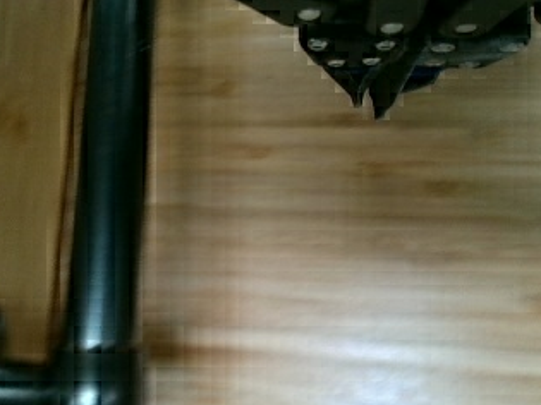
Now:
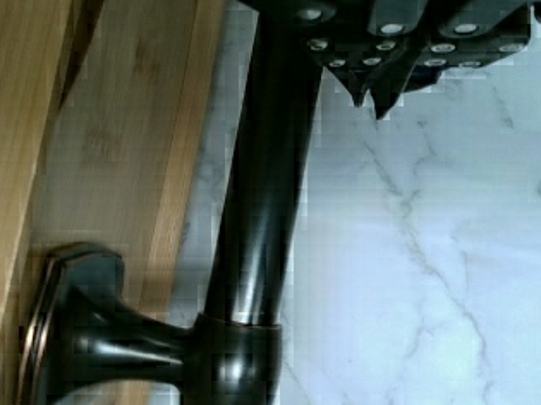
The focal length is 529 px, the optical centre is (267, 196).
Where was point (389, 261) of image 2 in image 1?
out of view
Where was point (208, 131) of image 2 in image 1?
out of view
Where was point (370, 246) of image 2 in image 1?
out of view
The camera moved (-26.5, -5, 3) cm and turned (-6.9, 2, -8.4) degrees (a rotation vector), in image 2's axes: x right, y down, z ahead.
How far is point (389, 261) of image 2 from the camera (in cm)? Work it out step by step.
Same point in image 1: out of view, so can't triangulate
Depth by eye ≈ 22.3 cm
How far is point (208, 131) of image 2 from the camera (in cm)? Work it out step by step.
Same point in image 1: out of view, so can't triangulate
Depth by eye ≈ 23.3 cm
